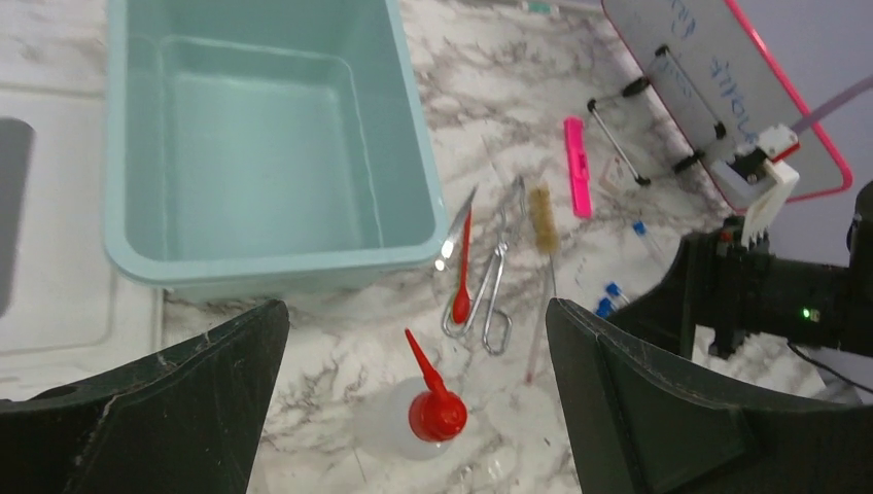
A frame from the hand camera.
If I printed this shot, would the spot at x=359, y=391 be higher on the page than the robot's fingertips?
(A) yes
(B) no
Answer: B
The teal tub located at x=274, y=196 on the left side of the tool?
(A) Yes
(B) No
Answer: A
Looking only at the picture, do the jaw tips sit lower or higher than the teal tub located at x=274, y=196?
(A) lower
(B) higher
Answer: A
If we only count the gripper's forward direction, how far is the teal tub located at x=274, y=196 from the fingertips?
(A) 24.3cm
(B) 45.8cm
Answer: A
